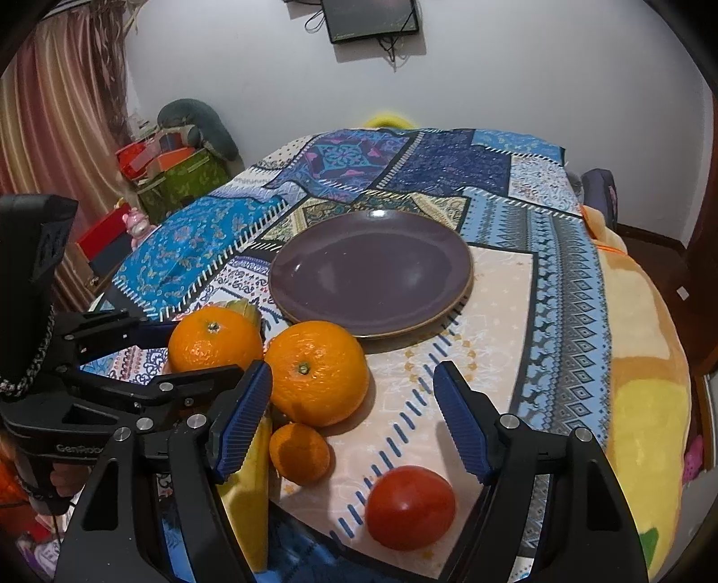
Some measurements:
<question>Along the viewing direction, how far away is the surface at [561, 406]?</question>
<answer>14.3 cm.</answer>
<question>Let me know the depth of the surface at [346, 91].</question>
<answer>105.5 cm.</answer>
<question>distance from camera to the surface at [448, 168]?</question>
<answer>40.2 cm.</answer>
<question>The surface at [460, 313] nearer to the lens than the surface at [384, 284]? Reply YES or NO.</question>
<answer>YES.</answer>
